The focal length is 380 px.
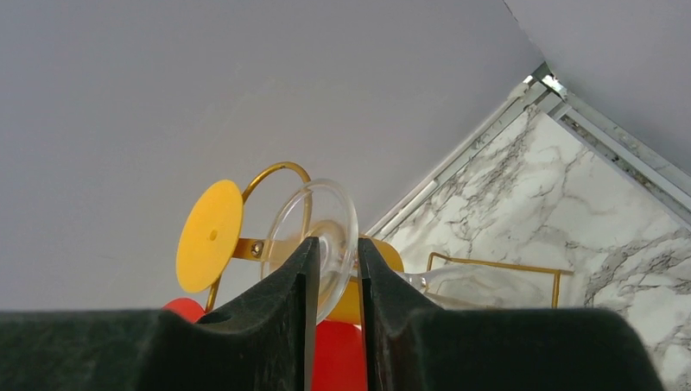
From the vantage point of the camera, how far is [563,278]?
1.292 ft

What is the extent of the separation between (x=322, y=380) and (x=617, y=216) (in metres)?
0.33

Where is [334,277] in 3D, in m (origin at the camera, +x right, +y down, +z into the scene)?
(-0.004, 0.033, 0.152)

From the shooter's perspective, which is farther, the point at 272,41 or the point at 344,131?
the point at 344,131

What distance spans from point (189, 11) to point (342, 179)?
278 millimetres

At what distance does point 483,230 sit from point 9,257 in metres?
0.58

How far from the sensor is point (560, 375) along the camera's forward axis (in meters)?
0.03

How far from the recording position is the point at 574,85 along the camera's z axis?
462 millimetres

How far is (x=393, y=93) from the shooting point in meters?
0.46

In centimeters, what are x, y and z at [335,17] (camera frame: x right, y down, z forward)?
(-1.0, -17.9, 37.8)

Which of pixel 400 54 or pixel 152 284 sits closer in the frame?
pixel 400 54

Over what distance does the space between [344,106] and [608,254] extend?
0.33 metres

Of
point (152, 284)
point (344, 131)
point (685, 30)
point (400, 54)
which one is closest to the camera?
point (685, 30)

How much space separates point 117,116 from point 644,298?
53.9cm

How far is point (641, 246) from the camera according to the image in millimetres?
354

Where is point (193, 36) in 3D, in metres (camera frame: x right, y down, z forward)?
(-0.141, -0.148, 0.352)

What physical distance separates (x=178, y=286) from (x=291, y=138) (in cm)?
30.7

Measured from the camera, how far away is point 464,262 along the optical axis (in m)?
0.48

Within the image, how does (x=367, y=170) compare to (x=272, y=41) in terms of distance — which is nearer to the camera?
(x=272, y=41)

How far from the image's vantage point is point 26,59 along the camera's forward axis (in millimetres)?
324

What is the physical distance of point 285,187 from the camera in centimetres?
51.1

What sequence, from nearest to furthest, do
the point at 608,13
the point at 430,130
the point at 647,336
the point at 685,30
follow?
the point at 685,30
the point at 608,13
the point at 647,336
the point at 430,130

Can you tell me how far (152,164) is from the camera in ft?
1.40
